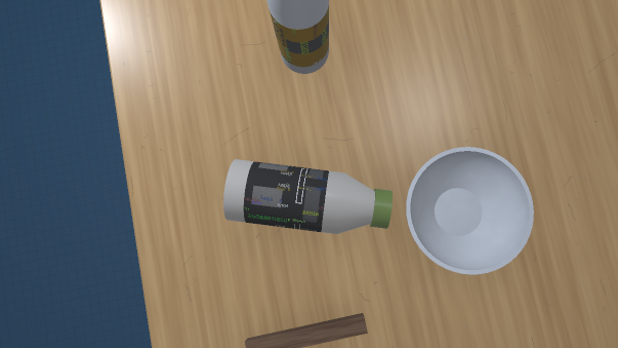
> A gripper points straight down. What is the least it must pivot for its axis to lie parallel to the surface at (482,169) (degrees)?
44
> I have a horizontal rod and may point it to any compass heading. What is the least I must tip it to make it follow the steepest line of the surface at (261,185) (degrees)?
10
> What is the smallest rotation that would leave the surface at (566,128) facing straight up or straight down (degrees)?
0
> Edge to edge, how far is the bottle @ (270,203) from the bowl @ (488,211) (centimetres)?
1.2
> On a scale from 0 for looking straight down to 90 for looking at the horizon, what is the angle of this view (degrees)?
9
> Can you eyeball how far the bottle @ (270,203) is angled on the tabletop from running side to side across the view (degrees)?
8
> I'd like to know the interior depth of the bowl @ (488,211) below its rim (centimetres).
2.9
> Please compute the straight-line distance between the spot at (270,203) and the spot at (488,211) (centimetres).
18.0
